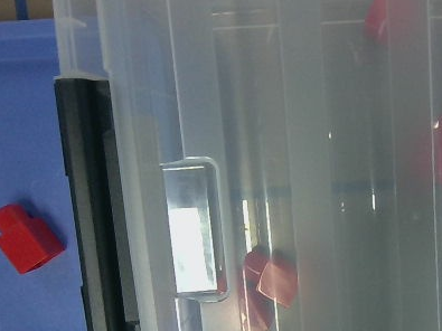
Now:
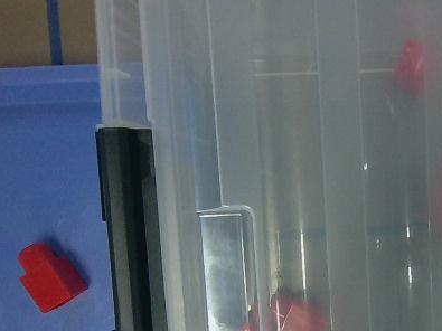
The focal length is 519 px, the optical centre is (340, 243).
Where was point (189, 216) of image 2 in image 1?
[151, 168]
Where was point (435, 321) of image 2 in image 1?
[402, 276]
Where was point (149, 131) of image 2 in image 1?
[106, 82]
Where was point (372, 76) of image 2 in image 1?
[336, 26]
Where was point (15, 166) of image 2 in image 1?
out of view
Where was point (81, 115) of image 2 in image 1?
[49, 73]
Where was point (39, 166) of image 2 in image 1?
[10, 125]
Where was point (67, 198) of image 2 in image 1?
[40, 158]
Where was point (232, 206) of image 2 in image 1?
[194, 158]
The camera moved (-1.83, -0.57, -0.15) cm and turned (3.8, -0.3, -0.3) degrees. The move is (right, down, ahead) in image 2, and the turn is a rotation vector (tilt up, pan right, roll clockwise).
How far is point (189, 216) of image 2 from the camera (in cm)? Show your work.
Match in image 1: (151, 168)
Lens distortion: small
Corrected for the turn = (151, 168) rotated by (-3.8, 0.3, 0.3) degrees = (156, 202)
Shift in x = 156 − 189 = -33 px
Pixels from centre = 156 − 340 = -184 px
Depth = (focal length × move right − pixels from centre × move ahead) / shift = (519 × (-1.83) − (-184) × (-0.15)) / (-33) = (-949.77 − 27.6) / (-33) = -977.37 / (-33) = 29.6 cm
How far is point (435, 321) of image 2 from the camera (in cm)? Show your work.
Match in image 1: (402, 276)
Lens distortion: small
Corrected for the turn = (402, 276) rotated by (-3.8, 0.3, 0.3) degrees = (405, 311)
Shift in x = 405 − 435 = -30 px
Pixels from centre = 405 − 340 = 65 px
Depth = (focal length × move right − pixels from centre × move ahead) / shift = (519 × (-1.83) − 65 × (-0.15)) / (-30) = (-949.77 − (-9.75)) / (-30) = -940.02 / (-30) = 31.3 cm
